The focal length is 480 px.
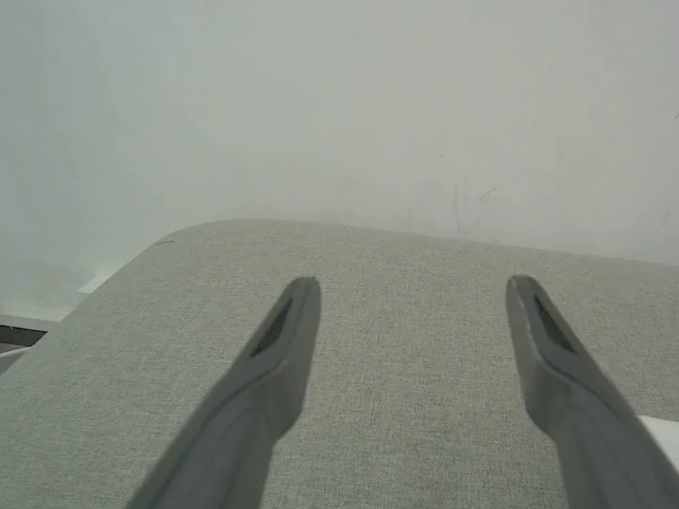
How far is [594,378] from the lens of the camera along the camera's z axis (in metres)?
0.071

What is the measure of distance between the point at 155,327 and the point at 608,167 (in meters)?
0.496

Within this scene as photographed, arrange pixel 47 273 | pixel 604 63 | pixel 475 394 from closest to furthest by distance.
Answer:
pixel 475 394 < pixel 604 63 < pixel 47 273

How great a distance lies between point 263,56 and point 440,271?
1.109ft

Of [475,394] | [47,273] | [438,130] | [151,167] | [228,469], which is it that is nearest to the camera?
[228,469]

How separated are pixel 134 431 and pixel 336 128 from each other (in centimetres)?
40.4

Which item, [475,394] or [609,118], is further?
[609,118]

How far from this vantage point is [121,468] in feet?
0.854

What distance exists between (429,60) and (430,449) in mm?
416

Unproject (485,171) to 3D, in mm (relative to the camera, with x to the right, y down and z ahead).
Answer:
(177, -101, 564)

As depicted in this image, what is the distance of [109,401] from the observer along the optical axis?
11.89 inches

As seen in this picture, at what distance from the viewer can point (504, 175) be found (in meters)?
0.560

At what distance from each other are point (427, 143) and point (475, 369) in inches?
13.50

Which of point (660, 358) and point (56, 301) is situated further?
point (56, 301)

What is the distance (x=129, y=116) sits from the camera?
0.644 meters

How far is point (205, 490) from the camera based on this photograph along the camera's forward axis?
0.067 m

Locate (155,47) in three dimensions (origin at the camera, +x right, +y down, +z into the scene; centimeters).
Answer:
(-21.3, -24.2, 58.6)

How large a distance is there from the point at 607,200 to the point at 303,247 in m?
0.375

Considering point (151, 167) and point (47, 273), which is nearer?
point (151, 167)

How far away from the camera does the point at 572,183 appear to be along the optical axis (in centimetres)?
54.3

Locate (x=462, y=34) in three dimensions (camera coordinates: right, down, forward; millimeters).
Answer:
(129, -238, 488)

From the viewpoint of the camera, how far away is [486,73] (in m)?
0.503

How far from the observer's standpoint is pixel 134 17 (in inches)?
22.51
